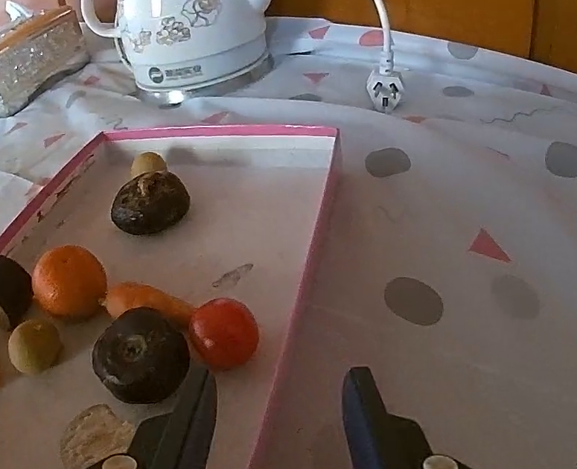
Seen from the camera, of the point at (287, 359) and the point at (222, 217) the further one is the point at (222, 217).
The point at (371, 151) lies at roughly 31.4 cm from the camera.
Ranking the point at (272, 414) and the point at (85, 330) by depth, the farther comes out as the point at (85, 330).
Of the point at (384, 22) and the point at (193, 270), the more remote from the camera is the point at (384, 22).
